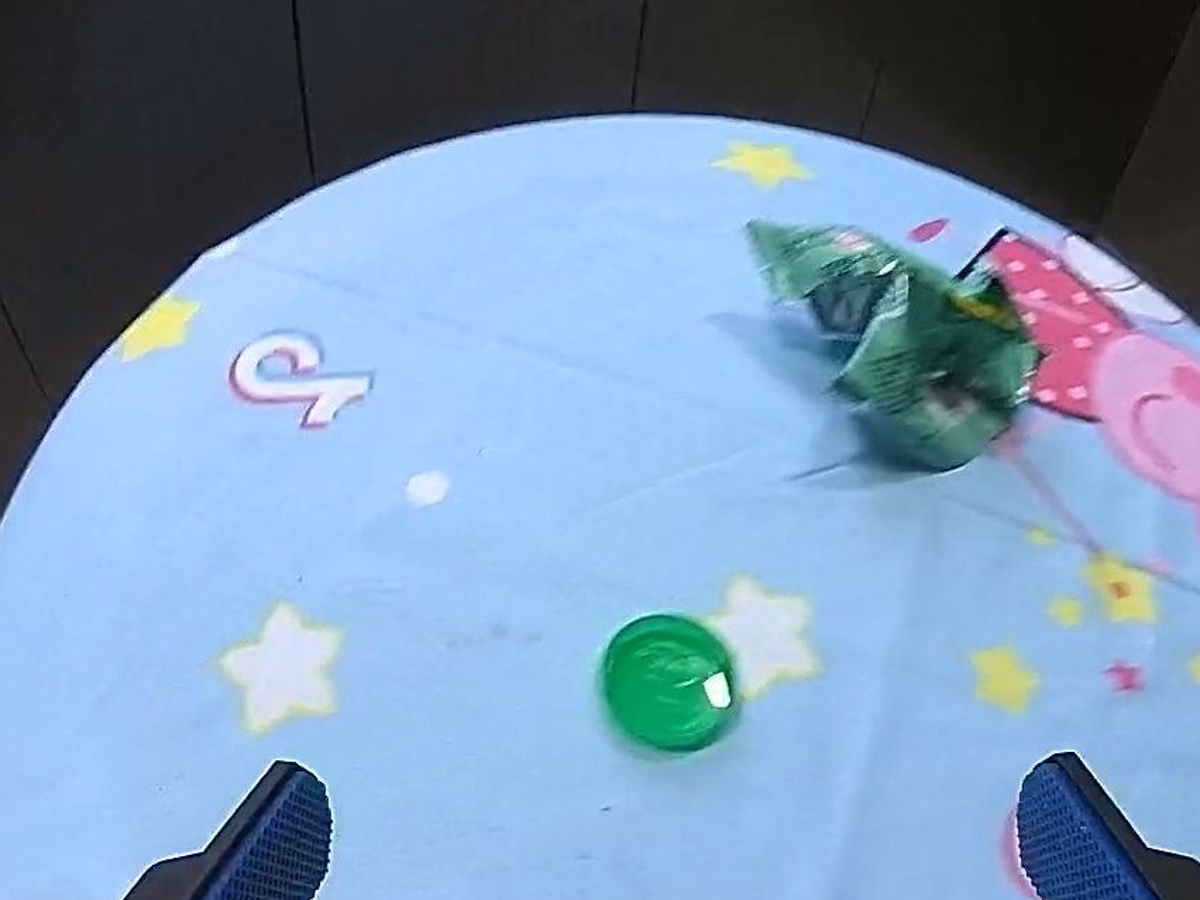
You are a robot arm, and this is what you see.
Would the green wrapper have to move leftward in the picture to reach its centre?
=> yes
If the green wrapper slides right in the image, does the sideways gap between it and the small green bottle cap at <667, 673> get smaller?
=> no
